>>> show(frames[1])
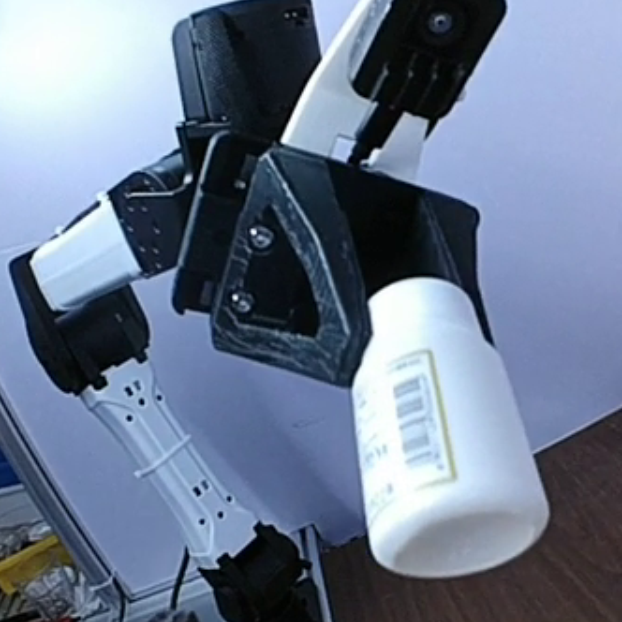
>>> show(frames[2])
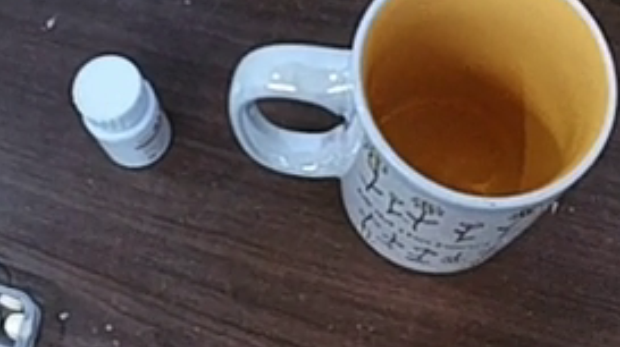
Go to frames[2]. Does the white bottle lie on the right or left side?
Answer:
left
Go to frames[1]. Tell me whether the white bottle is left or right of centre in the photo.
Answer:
right
